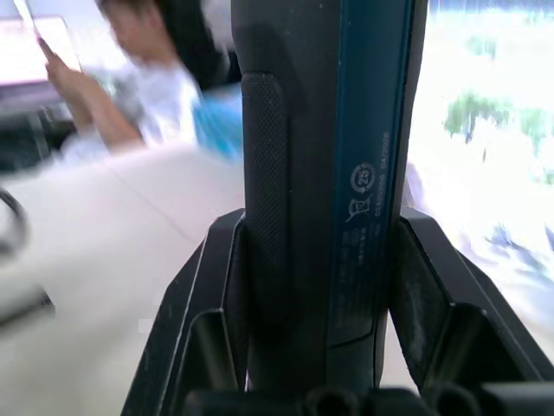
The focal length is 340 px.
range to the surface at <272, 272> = 7.4 centimeters
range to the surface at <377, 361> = 8.8 centimeters
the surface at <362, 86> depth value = 6.0 centimeters
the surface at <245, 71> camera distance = 6.6 centimeters
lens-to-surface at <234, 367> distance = 6.5 centimeters
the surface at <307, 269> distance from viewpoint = 7.1 centimeters
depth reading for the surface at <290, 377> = 8.4 centimeters
